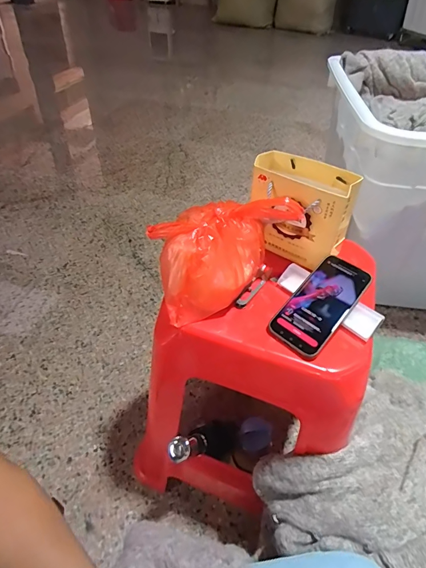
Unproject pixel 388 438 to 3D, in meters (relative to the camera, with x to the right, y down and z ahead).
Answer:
(0.280, 0.242, 0.594)

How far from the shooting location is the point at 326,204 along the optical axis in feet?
1.630

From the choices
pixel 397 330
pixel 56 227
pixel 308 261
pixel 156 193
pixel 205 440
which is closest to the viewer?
pixel 308 261

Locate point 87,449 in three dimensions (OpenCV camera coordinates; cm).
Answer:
(-28.1, 36.4, 85.2)

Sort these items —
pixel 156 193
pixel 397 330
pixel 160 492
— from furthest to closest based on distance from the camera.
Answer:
pixel 156 193
pixel 397 330
pixel 160 492

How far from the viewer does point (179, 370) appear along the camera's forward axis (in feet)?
2.264

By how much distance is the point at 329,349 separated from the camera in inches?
19.04

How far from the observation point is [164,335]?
0.559 meters

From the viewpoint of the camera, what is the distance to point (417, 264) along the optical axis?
99.0 cm

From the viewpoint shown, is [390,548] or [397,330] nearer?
[390,548]

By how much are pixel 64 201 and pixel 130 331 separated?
0.731 m

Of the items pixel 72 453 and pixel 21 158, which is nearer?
pixel 72 453

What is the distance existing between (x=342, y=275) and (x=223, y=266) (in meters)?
0.182

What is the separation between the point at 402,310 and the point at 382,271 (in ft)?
0.683

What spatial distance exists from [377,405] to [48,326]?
0.873 metres

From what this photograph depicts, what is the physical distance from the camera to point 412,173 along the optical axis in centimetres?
80.5

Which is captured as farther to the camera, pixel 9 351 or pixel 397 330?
pixel 397 330

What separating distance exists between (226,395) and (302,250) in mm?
558

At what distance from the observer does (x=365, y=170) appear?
2.729ft

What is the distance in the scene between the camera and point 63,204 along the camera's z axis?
145.3 centimetres

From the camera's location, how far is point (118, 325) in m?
1.085

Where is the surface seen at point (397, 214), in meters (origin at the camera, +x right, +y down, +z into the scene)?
(0.473, -0.182, 0.894)

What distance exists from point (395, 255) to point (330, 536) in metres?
0.711
